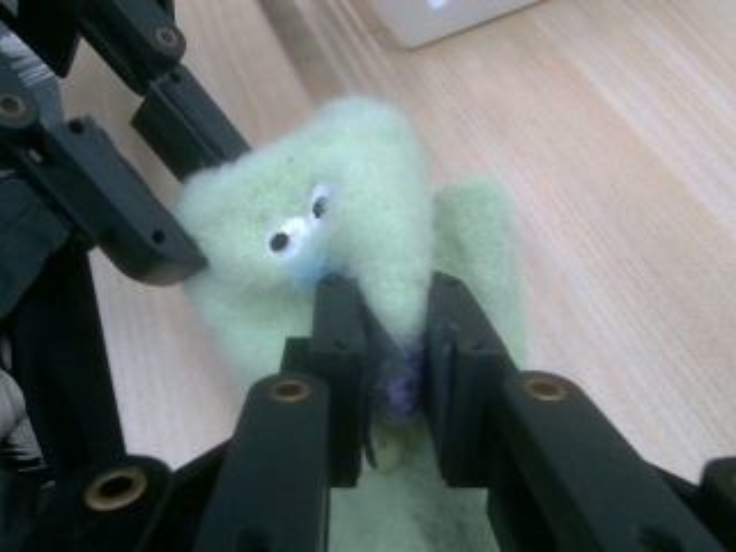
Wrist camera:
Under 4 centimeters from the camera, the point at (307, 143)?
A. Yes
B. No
B
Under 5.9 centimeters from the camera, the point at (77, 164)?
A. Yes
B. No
B
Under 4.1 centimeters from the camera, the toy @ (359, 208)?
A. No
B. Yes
A
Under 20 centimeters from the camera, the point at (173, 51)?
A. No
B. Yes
B
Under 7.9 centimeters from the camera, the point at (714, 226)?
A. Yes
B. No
B
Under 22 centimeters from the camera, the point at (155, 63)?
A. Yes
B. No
A
